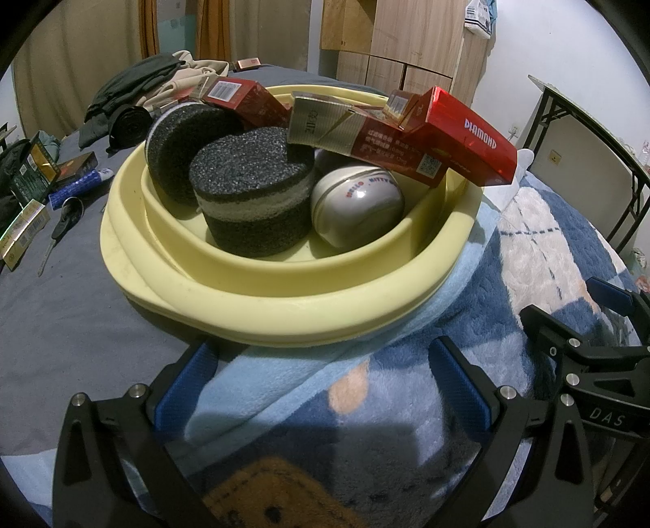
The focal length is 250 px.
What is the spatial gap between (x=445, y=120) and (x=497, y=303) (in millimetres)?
107

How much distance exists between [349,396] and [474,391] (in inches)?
1.93

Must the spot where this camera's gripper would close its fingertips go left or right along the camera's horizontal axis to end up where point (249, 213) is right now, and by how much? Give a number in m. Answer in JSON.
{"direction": "left", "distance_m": 0.029}

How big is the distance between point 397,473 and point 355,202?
0.368ft

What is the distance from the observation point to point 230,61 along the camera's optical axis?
4.172ft

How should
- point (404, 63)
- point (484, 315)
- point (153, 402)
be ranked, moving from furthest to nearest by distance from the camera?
point (404, 63) → point (484, 315) → point (153, 402)

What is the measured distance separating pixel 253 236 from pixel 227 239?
14 millimetres

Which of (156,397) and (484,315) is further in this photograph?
(484,315)

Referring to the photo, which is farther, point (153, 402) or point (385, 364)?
point (385, 364)

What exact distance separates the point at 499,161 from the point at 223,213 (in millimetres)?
118

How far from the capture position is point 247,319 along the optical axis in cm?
7.1

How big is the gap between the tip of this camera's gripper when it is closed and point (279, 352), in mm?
47

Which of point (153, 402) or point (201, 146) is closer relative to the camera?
point (153, 402)

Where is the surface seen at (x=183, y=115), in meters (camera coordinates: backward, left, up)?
(-0.103, 0.073, 0.080)

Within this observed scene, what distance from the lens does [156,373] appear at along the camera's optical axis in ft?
0.295

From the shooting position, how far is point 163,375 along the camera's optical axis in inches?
2.82

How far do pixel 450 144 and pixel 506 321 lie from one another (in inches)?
4.09

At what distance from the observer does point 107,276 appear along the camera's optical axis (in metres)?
0.118

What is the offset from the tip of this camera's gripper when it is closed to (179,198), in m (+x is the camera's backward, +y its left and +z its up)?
(-0.002, 0.085, 0.075)

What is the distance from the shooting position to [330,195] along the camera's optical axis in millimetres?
99

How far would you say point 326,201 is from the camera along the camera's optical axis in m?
0.100

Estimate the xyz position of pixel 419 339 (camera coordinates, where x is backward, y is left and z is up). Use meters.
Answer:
(-0.107, -0.046, -0.034)

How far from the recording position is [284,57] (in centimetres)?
150.8

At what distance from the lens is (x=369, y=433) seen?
0.083m

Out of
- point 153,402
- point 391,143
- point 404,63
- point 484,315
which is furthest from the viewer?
point 404,63

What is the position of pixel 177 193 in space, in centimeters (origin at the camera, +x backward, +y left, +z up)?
(-12.9, 8.4, 4.3)

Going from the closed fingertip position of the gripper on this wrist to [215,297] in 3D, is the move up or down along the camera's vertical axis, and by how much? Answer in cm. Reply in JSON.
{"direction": "up", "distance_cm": 2.5}
